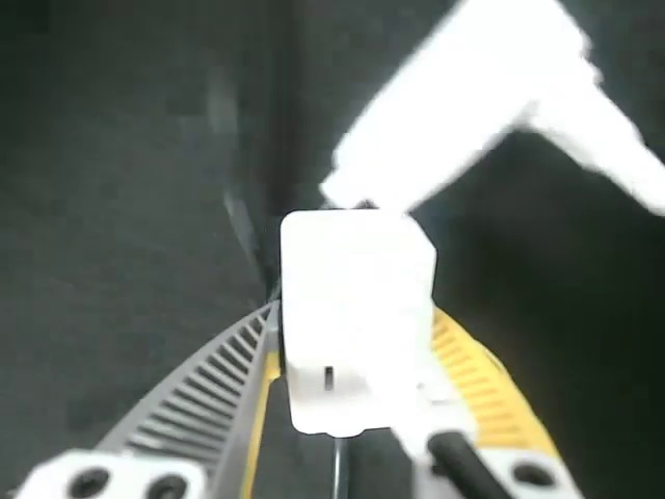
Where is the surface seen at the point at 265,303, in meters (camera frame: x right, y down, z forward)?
(-0.015, 0.016, 0.131)

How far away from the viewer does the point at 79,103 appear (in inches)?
5.06

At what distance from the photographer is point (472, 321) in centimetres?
12.4

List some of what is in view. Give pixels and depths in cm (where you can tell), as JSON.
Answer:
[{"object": "white two-prong plug", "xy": [468, 104]}, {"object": "white outlet socket", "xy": [353, 344], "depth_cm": 11.0}]

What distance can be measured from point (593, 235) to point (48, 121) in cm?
14.6

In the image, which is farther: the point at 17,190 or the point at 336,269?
the point at 17,190

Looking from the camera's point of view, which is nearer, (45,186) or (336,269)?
(336,269)

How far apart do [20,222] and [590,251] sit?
0.155m

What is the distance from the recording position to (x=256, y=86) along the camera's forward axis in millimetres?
121

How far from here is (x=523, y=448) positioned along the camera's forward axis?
77mm

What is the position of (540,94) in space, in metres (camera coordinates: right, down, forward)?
(0.052, -0.035, 0.111)

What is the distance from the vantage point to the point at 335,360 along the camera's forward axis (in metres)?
0.112

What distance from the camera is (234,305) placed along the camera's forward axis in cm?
13.2

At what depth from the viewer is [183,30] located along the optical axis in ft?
0.398

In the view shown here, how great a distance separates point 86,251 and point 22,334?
3.5cm

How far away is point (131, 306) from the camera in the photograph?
0.137 metres

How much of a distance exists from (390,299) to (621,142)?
0.218ft
